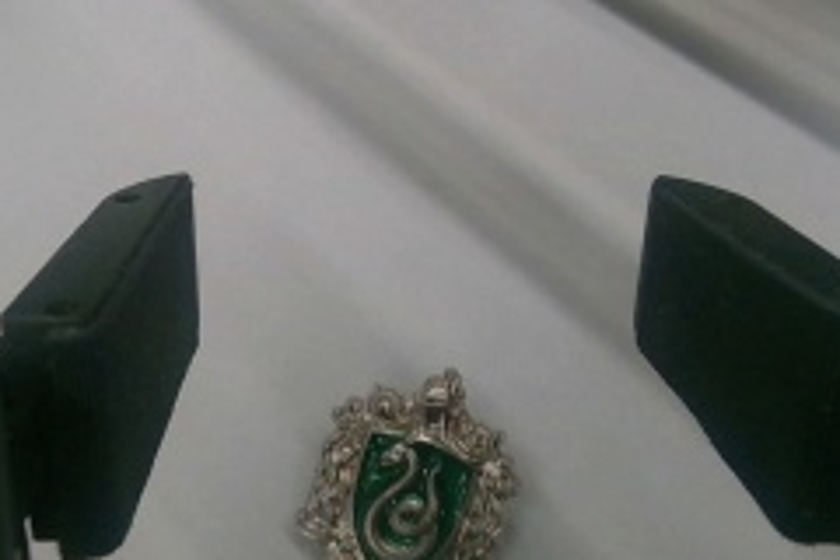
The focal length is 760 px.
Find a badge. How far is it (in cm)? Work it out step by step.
Position in the image: (411, 481)
Opposite edges: (324, 453), (506, 515)
Apparent size = sqrt((506 - 324)^2 + (515 - 453)^2) = 192 px
Physical size: about 3.2 cm
Depth = focal length * physical size / apparent size = 760 * 3.2 / 192 = 12.7 cm
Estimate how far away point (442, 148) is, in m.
0.175
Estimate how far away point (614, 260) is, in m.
0.157
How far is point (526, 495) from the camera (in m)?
0.135
